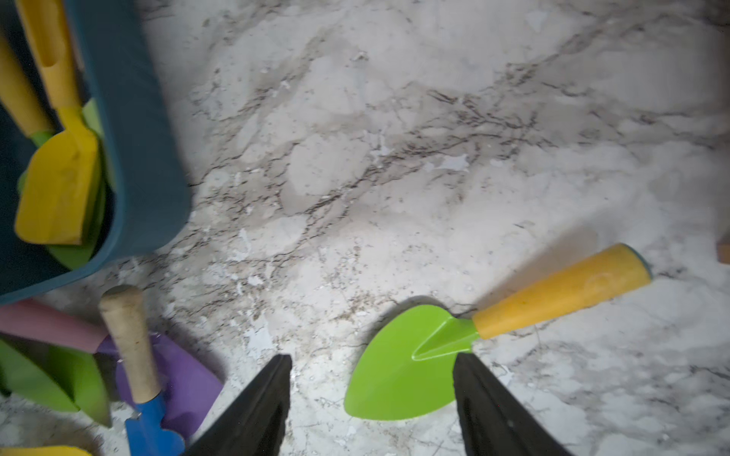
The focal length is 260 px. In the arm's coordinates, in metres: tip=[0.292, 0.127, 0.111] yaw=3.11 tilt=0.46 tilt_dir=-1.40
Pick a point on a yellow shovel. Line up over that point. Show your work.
Yellow shovel: at (64, 168)
Going straight down, the gripper lands at: (381, 293)
Offset right in the image ≈ -0.246 m
Offset up in the image ≈ 0.090 m
Image right, in the arm's axes = (cos(yaw), sin(yaw)) = (cos(3.11), sin(3.11)) = (-1.000, 0.032)
Image up, in the arm's axes = (-sin(yaw), cos(yaw)) = (-0.032, -1.000)
Move = offset right · image right + offset up · image up = -0.246 · (-1.000, 0.032) + 0.090 · (-0.032, -1.000) = (0.243, -0.098) m
Goal = tip + move = (0.292, 0.127) + (0.243, -0.098) = (0.535, 0.029) m
Distance to move = √(0.243² + (-0.098)²) = 0.262 m
Lined up before moving (within 0.02 m)? 0.262 ≥ 0.02, so no
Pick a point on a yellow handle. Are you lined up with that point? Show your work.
Yellow handle: at (614, 271)
Going straight down, the gripper lands at: (381, 293)
Offset right in the image ≈ 0.139 m
Offset up in the image ≈ 0.025 m
Image right, in the arm's axes = (cos(yaw), sin(yaw)) = (cos(3.11), sin(3.11)) = (-1.000, 0.032)
Image up, in the arm's axes = (-sin(yaw), cos(yaw)) = (-0.032, -1.000)
Move = offset right · image right + offset up · image up = 0.139 · (-1.000, 0.032) + 0.025 · (-0.032, -1.000) = (-0.140, -0.021) m
Goal = tip + move = (0.292, 0.127) + (-0.140, -0.021) = (0.152, 0.106) m
Distance to move = √((-0.140)² + (-0.021)²) = 0.142 m
Lined up (within 0.02 m)? 0.142 ≥ 0.02, so no
